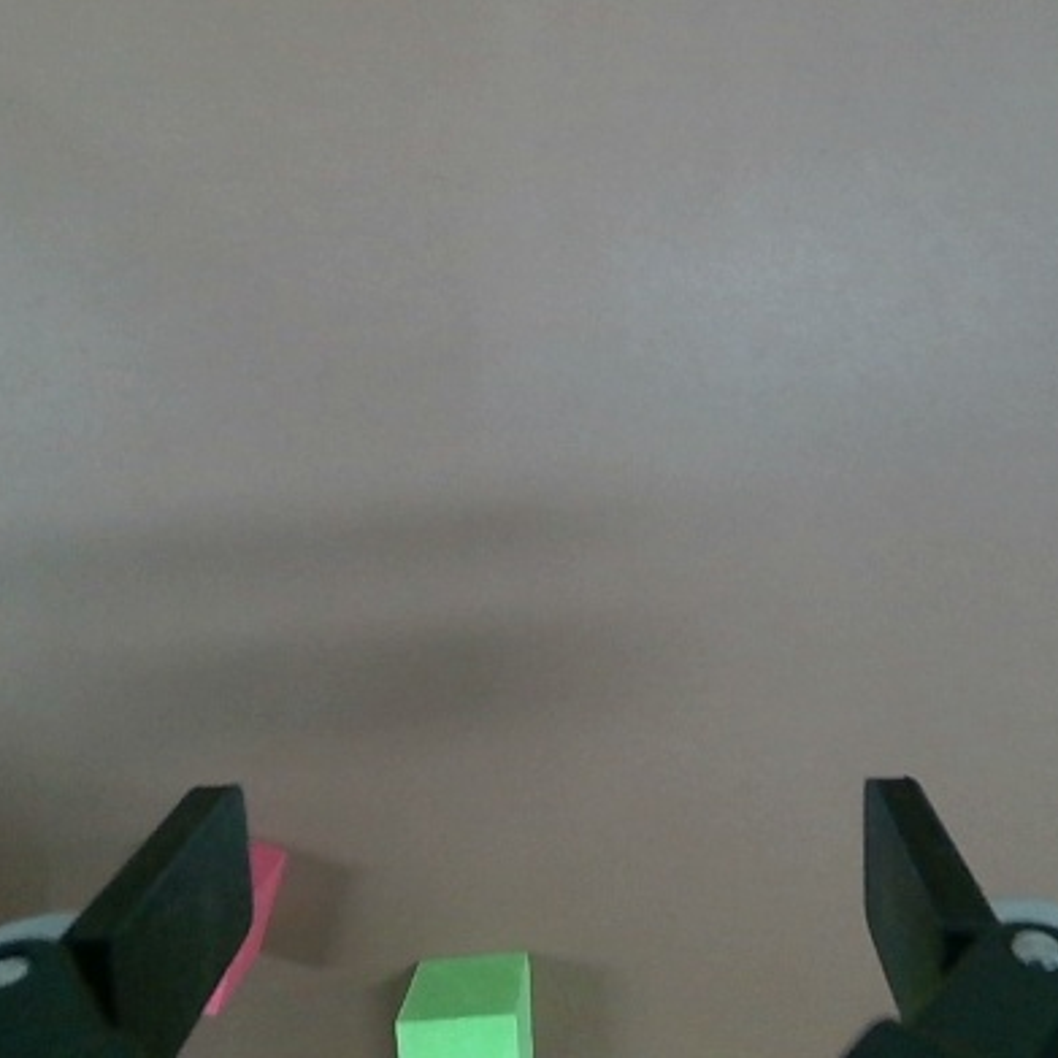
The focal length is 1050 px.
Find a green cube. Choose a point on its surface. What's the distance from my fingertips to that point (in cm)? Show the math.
Where the fingertips would meet: at (560, 794), depth ≈ 16.4 cm
Green cube: at (469, 1005), depth ≈ 52.7 cm
Forward = object depth − fingertip depth = 52.7 − 16.4 = 36.3 cm
Right of the fingertips ≈ -7.0 cm
Down from the fingertips ≈ 24.1 cm
Distance = √(forward² + right² + down²) = √(36.3² + (-7.0)² + 24.1²) = 44.1 cm
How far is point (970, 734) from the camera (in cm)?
57.1
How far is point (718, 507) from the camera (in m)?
0.57
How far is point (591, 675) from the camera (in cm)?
57.2
